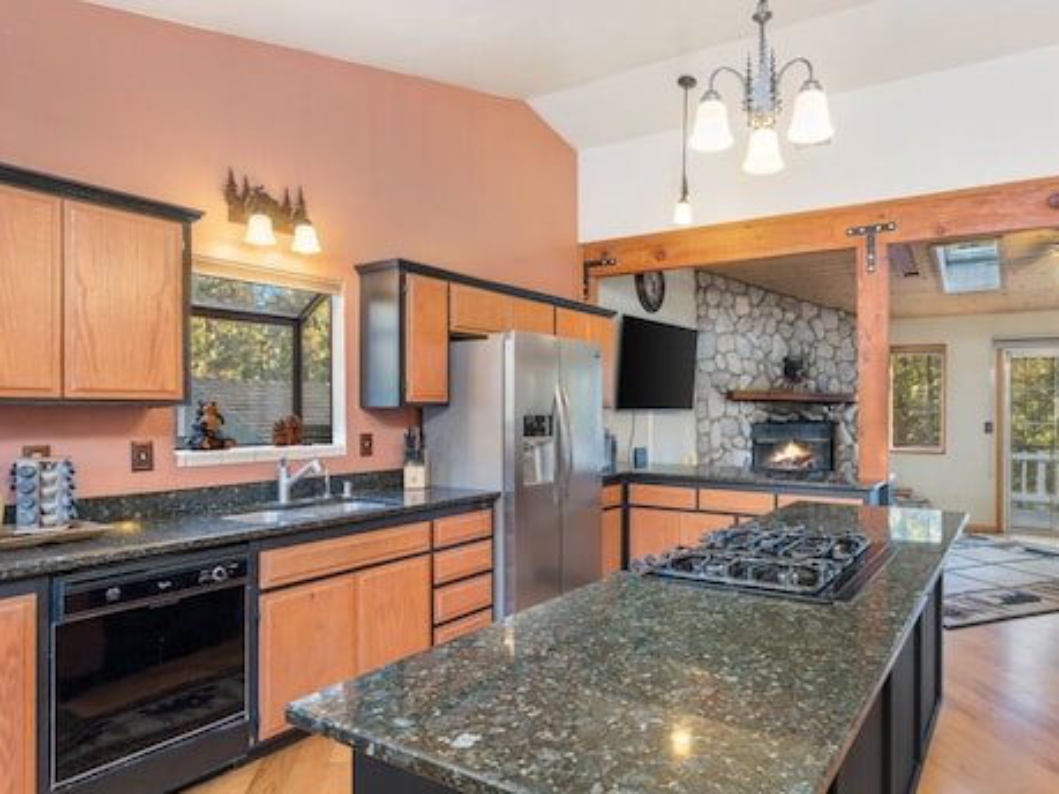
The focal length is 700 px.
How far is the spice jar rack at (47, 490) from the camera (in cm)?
235.2
